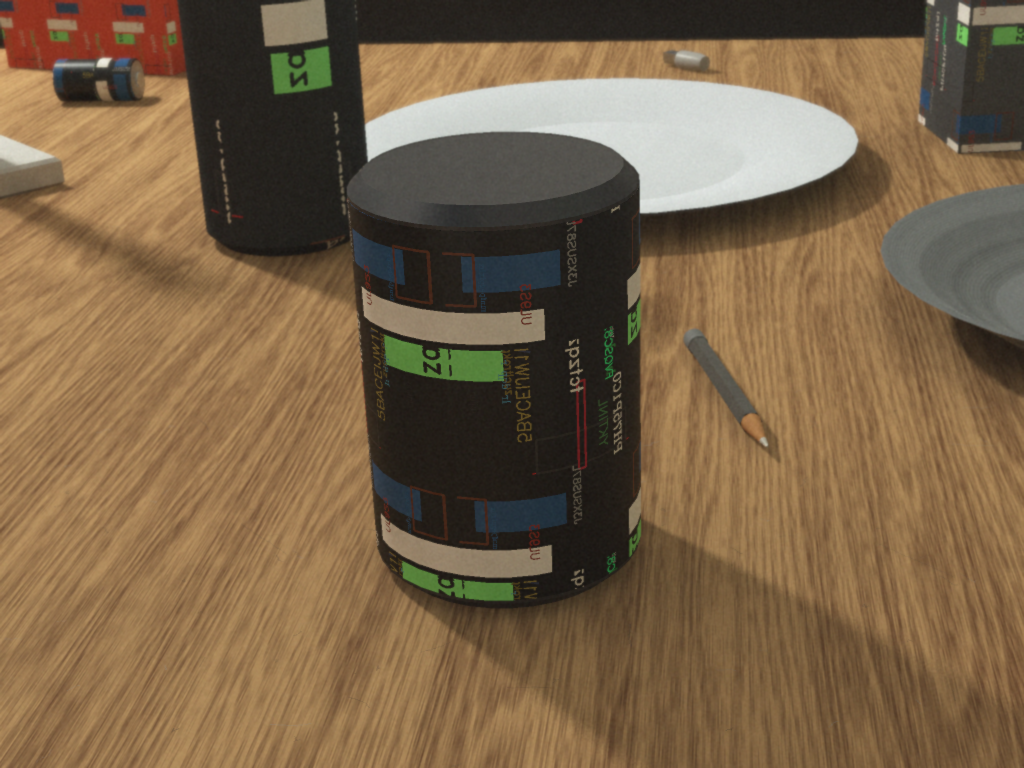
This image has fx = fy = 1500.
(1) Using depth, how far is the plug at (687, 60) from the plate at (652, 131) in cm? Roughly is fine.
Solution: 16 cm
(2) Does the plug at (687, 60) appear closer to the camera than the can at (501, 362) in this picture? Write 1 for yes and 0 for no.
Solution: 0
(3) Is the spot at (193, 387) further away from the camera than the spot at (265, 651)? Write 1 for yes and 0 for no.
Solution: 1
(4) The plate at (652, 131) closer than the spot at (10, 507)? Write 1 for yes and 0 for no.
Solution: 0
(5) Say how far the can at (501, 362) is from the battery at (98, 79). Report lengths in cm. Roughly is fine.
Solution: 64 cm
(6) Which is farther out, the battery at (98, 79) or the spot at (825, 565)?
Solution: the battery at (98, 79)
